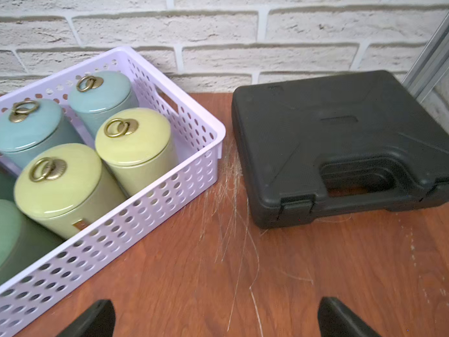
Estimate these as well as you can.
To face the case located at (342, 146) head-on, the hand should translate 136 mm right and 20 mm up.
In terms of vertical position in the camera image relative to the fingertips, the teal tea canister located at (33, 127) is further up.
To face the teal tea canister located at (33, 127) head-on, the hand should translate 212 mm left and 35 mm up.
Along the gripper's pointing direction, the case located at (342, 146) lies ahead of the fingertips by 173 mm.
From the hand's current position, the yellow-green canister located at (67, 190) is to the left.
